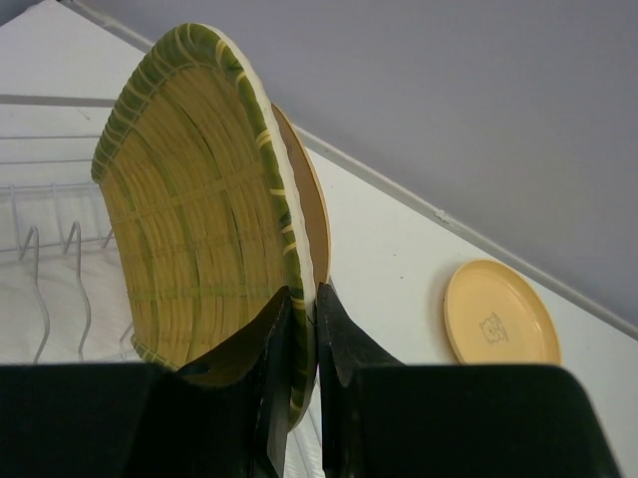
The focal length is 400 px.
What is the distance between the camera and pixel [126, 217]?
A. 434 mm B. 263 mm

B.

What is the distance between the camera and pixel [393, 132]?
A. 536 mm B. 167 mm C. 299 mm D. 93 mm

A.

What is the distance between the camera and pixel [102, 246]?
A. 189 mm B. 717 mm C. 368 mm

C.

